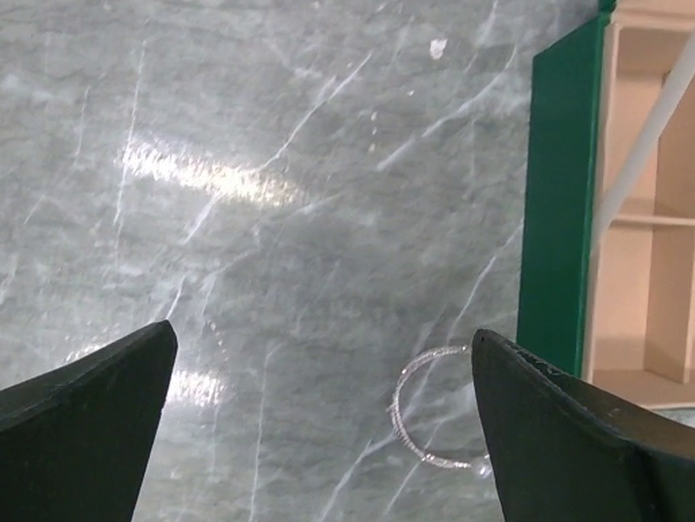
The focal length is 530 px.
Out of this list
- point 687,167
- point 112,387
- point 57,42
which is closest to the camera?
point 112,387

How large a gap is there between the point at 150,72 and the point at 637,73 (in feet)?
0.815

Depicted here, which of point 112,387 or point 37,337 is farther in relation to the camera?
point 37,337

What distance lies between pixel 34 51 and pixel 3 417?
0.226m

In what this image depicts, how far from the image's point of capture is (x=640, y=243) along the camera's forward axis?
29.0 centimetres

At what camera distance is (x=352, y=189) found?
0.270 metres

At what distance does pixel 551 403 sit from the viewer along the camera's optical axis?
92 millimetres

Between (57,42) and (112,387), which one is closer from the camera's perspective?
(112,387)

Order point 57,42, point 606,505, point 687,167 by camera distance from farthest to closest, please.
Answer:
point 687,167
point 57,42
point 606,505

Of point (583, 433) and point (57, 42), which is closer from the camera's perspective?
point (583, 433)

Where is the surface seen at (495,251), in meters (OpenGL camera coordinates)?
(0.079, 0.005, -0.283)

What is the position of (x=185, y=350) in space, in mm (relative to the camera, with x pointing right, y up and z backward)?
(-82, -45, -264)

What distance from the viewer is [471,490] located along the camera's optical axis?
0.290 metres

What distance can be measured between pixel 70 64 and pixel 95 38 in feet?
0.055

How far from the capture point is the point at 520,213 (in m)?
0.284

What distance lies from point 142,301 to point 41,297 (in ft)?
0.157

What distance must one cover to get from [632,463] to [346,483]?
0.236m

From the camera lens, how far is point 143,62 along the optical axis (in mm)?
253

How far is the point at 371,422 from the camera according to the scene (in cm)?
28.0

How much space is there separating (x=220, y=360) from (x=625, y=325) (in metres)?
0.221

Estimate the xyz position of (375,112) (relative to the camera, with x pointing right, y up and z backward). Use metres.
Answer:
(0.014, 0.075, -0.269)

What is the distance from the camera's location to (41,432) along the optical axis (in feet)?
0.273

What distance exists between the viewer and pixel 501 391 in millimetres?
121
